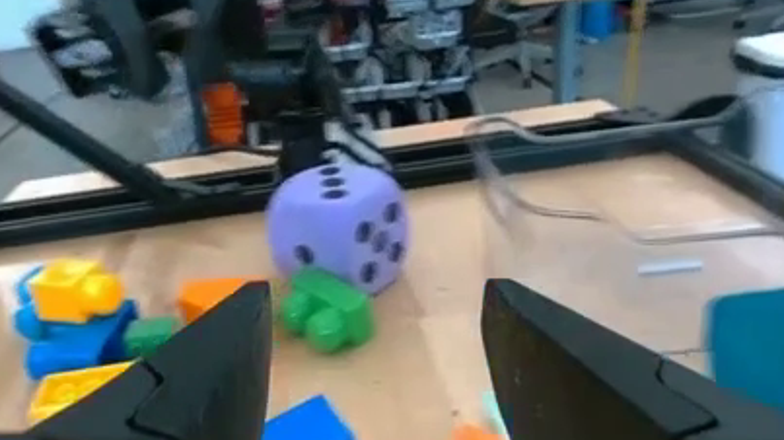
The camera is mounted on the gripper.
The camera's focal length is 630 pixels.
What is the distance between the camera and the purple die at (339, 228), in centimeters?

Its depth is about 43 centimeters.

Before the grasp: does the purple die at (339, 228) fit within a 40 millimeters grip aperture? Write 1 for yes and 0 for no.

0

